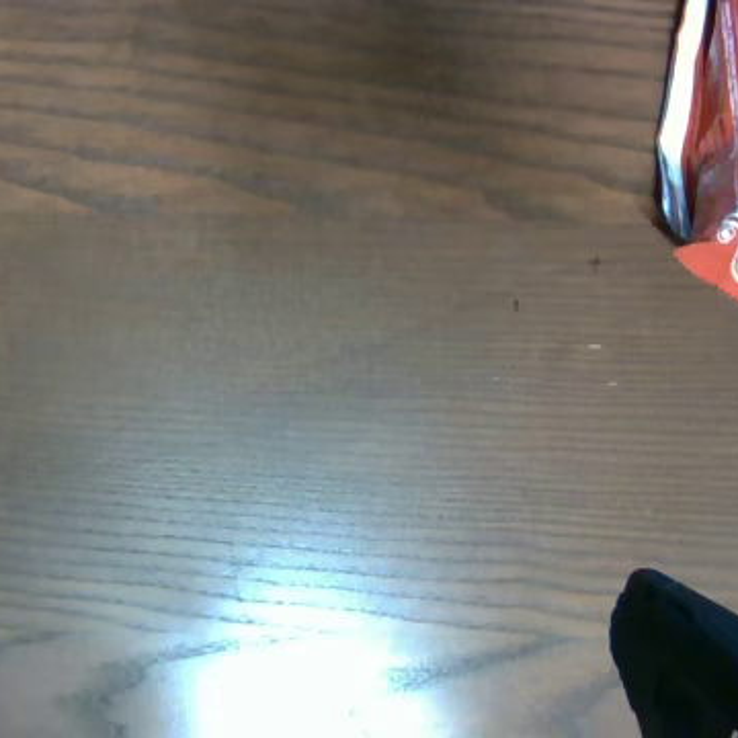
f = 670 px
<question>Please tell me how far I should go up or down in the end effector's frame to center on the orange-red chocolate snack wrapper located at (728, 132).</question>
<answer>0.041 metres up</answer>
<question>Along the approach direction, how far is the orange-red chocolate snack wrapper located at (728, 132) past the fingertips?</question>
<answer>0.216 metres</answer>
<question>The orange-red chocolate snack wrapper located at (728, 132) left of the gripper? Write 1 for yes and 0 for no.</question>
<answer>0</answer>
